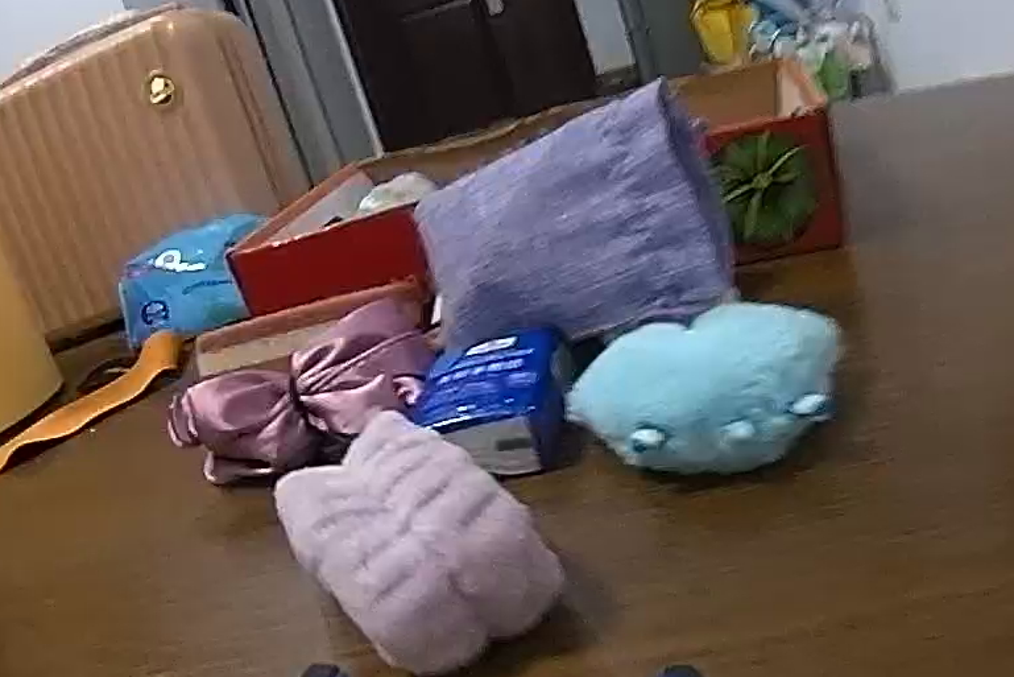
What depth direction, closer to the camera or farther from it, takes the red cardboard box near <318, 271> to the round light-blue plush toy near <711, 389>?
closer
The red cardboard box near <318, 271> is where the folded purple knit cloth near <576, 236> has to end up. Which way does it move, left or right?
left
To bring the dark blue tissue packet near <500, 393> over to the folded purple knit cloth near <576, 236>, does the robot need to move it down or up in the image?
up
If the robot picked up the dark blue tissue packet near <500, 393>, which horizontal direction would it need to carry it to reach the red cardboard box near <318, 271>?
left
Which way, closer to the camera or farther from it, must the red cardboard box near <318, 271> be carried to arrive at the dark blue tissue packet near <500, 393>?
closer
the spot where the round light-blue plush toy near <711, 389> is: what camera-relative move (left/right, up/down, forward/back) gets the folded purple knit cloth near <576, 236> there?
right 1.4 inches, then down 2.5 inches, then back 2.8 inches
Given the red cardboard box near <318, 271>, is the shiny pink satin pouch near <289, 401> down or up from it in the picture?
down
